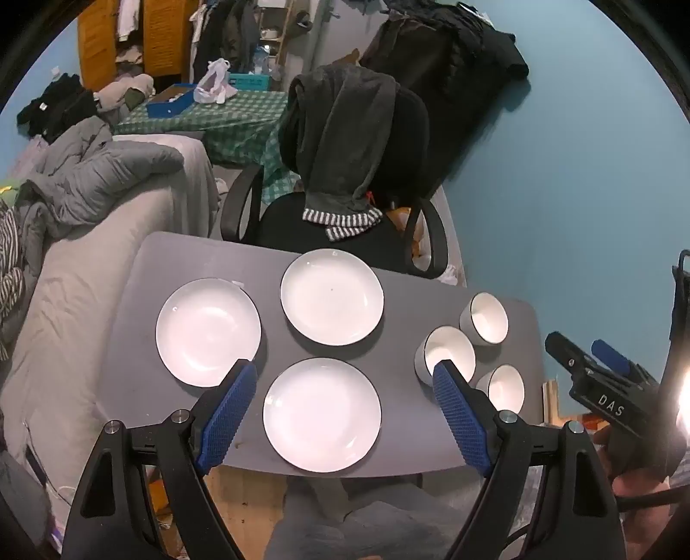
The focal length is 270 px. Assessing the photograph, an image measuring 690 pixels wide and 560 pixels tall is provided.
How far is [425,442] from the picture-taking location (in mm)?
364

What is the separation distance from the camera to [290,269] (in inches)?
16.02

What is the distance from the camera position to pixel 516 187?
0.62 m

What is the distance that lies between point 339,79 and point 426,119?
0.807ft

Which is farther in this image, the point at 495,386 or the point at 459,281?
the point at 459,281

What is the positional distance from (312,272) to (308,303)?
0.05m

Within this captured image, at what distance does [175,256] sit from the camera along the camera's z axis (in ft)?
1.32

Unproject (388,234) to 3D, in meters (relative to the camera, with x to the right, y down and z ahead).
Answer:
(0.139, -0.166, 0.775)

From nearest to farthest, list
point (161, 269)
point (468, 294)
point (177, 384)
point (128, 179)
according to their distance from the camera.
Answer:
point (177, 384), point (161, 269), point (468, 294), point (128, 179)

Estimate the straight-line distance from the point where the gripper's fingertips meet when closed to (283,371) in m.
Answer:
0.27

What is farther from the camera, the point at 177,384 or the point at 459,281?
the point at 459,281

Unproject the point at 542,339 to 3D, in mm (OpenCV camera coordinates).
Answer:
(479, 118, 491)

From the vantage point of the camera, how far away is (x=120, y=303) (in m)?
0.34

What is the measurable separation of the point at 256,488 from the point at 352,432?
0.82m

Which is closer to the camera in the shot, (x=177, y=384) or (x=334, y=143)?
(x=177, y=384)

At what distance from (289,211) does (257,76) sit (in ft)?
3.97

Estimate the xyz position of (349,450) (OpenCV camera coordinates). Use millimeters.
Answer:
(10, 230, 329)

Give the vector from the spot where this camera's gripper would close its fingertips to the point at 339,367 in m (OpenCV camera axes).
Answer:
(-0.004, 0.077, 0.238)

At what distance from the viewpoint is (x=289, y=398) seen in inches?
13.75

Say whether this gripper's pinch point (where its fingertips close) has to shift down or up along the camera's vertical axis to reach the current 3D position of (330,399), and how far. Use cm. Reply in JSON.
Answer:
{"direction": "down", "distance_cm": 12.5}

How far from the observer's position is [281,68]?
1317 millimetres

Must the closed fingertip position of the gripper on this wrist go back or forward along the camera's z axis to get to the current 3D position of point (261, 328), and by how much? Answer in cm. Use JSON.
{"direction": "forward", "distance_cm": 23.0}

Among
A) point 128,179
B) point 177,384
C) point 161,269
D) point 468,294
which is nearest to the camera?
point 177,384

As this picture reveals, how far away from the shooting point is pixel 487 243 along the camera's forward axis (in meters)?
0.77

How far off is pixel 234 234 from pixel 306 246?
230 millimetres

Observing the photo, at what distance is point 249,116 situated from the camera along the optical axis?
106.0 centimetres

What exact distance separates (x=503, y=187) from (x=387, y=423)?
76.5cm
